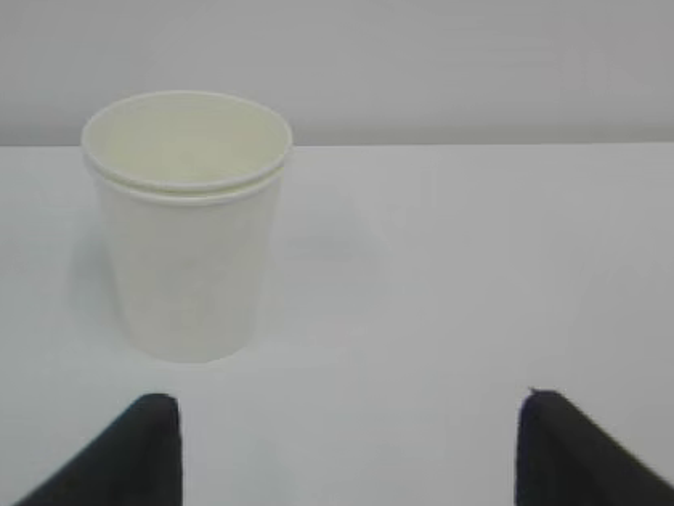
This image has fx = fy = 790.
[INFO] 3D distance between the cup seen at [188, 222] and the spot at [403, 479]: 11.2 centimeters
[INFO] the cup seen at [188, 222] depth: 26.1 centimeters
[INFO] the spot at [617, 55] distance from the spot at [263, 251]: 29.8 centimeters
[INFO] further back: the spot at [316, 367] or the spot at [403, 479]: the spot at [316, 367]
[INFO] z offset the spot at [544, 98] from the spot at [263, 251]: 20.0 centimeters
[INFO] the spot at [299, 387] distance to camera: 29.8 centimeters
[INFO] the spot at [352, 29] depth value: 44.9 centimeters
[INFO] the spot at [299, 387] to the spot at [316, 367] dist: 1.3 centimeters
